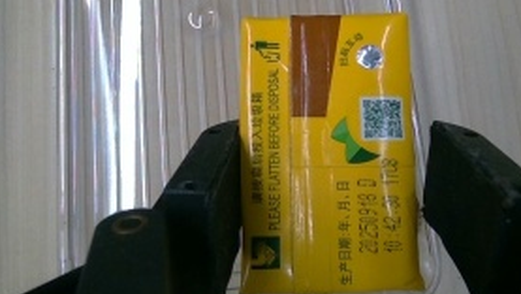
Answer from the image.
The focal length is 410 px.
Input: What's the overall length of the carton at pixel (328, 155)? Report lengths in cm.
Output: Estimated 5.2cm.
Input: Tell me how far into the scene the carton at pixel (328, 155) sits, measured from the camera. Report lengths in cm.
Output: It's roughly 7.5cm from the lens.
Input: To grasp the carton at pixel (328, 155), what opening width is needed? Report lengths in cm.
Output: Approximately 3.2cm.
